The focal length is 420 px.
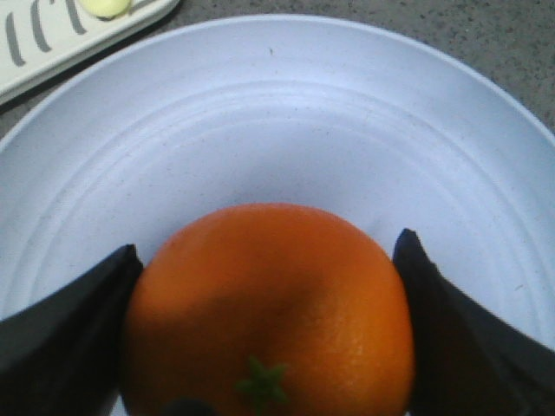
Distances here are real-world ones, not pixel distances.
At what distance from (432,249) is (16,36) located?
0.20 metres

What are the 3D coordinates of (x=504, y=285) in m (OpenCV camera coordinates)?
(0.085, 0.037, 0.162)

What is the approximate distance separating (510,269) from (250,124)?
0.12 m

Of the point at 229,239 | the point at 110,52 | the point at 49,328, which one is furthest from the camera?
the point at 110,52

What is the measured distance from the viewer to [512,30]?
0.697 feet

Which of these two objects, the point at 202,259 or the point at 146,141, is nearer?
the point at 202,259

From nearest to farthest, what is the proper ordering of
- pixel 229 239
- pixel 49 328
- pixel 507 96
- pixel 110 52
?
1. pixel 49 328
2. pixel 229 239
3. pixel 507 96
4. pixel 110 52

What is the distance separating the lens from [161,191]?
0.544 feet

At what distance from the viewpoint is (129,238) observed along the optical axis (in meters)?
0.16

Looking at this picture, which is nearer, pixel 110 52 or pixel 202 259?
pixel 202 259

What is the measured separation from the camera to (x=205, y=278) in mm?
87

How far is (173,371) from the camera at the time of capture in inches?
3.20

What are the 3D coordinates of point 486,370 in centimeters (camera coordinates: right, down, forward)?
(3.5, 3.1, 7.2)

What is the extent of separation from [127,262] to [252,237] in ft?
0.10

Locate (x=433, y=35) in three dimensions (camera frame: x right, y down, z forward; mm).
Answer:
(76, -75, 209)

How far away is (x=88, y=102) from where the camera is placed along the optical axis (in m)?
0.16

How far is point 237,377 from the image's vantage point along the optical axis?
78 millimetres

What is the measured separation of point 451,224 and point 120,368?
0.13 metres

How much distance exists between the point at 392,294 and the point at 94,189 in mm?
118

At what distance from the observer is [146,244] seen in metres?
0.16

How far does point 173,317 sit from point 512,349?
61 mm

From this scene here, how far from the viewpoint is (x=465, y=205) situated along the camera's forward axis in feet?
0.56
